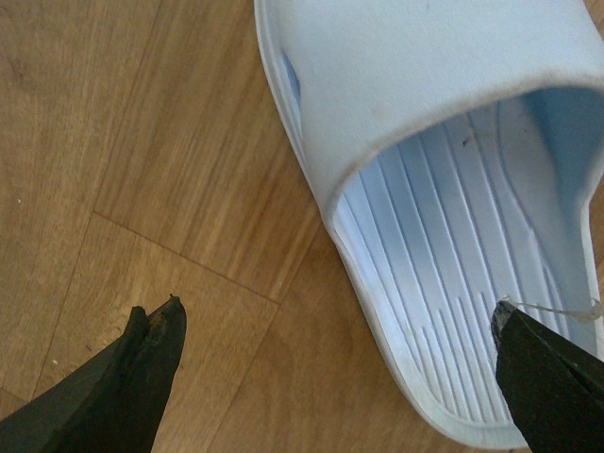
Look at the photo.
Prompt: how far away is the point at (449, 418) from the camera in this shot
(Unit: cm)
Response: 17.0

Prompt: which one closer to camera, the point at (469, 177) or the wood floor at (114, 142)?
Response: point at (469, 177)

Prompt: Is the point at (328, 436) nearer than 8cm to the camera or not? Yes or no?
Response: No.

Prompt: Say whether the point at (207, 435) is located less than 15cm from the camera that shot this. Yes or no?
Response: No.

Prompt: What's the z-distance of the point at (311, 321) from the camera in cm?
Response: 18.1

